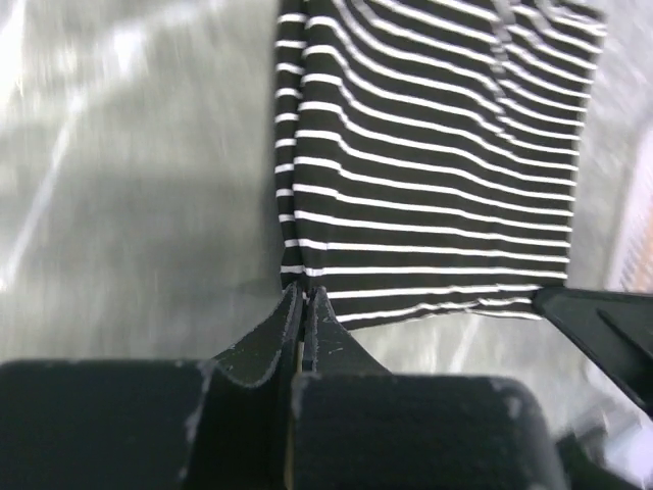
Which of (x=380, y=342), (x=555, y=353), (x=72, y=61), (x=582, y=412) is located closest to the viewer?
(x=72, y=61)

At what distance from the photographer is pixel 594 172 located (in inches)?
14.31

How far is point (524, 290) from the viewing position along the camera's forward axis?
248 mm

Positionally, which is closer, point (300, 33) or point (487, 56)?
point (300, 33)

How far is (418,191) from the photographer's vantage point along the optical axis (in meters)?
0.206

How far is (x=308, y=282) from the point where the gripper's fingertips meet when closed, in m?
0.018

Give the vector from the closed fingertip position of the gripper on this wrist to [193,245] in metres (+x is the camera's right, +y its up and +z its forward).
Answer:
(-0.044, 0.018, 0.003)

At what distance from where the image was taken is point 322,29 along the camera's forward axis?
15.8 centimetres

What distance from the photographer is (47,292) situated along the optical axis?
0.415ft

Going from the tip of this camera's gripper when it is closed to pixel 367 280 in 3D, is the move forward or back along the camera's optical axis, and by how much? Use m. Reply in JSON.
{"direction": "forward", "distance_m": 0.044}

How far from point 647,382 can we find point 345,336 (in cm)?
22.1

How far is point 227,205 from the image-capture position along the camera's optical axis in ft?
0.518

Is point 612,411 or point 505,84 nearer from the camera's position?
point 505,84

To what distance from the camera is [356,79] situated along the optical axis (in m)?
0.176

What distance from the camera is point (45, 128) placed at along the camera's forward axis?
0.390ft

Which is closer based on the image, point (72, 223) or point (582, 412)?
point (72, 223)

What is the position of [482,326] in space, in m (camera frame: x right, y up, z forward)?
(0.115, -0.057, 0.291)

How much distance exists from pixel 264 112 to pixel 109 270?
3.27 inches

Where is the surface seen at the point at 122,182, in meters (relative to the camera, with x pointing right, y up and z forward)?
(-0.068, 0.022, 0.134)

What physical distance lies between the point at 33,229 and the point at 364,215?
12.9 cm

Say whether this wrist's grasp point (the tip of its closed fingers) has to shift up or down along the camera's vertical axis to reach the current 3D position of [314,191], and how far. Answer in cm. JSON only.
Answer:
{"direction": "up", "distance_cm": 4.0}

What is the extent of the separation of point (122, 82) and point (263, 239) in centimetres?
7.6

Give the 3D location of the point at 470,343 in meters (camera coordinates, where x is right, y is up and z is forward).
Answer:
(0.105, -0.069, 0.285)

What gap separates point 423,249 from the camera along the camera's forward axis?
0.694 feet

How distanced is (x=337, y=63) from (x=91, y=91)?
0.299ft

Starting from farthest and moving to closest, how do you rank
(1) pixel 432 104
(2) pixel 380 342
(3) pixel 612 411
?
1. (3) pixel 612 411
2. (2) pixel 380 342
3. (1) pixel 432 104

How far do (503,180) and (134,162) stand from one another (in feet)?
0.675
